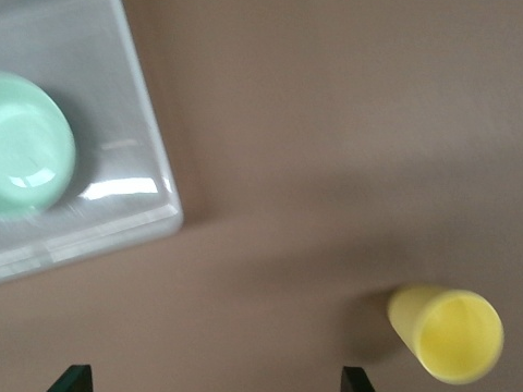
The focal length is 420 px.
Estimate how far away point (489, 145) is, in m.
0.421
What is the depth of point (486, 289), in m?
0.435
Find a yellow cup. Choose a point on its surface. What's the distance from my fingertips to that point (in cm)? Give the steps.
Where the fingertips would meet: pixel (216, 391), depth ≈ 16.4 cm
Yellow cup: pixel (447, 331), depth ≈ 40.8 cm
Ahead = object depth − fingertip depth = 40.8 − 16.4 = 24.4 cm
Right of the fingertips ≈ 20.9 cm
Down from the fingertips ≈ 3.4 cm
Straight-line distance = √(ahead² + right² + down²) = √(24.4² + 20.9² + 3.4²) = 32.3 cm
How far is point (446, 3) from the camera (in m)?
0.406
